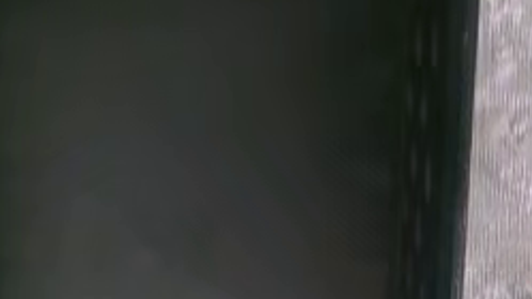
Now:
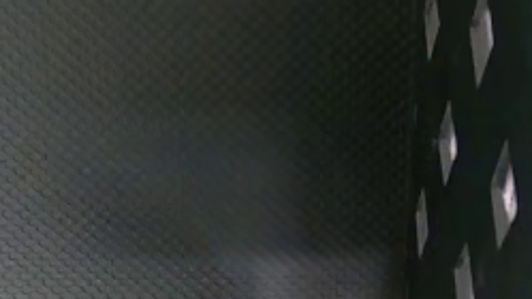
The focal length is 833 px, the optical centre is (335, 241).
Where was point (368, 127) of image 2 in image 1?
[381, 51]
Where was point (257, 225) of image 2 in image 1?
[315, 111]
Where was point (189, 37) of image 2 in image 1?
out of view
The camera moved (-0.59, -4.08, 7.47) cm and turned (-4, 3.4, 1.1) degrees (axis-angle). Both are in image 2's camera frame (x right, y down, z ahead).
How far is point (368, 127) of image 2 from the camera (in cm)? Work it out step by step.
Match in image 1: (381, 51)
Lens distortion: small
With the camera's turn undone = (381, 51) rotated by (4, -3.4, -1.1) degrees = (328, -11)
Disparity in y = -11 − 127 = -138 px
Pixels from centre = -11 − 241 = -252 px
Depth = (focal length × move down − pixels from centre × move ahead) / disparity = (833 × (-4.08) − (-252) × 7.47) / (-138) = (-3398.64 − (-1882.44)) / (-138) = -1516.2 / (-138) = 11.0 cm
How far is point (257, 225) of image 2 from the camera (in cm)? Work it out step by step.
Match in image 1: (315, 111)
Lens distortion: small
With the camera's turn undone = (315, 111) rotated by (4, -3.4, -1.1) degrees = (262, 51)
Disparity in y = 51 − 225 = -174 px
Pixels from centre = 51 − 241 = -190 px
Depth = (focal length × move down − pixels from centre × move ahead) / disparity = (833 × (-4.08) − (-190) × 7.47) / (-174) = (-3398.64 − (-1419.3)) / (-174) = -1979.34 / (-174) = 11.4 cm
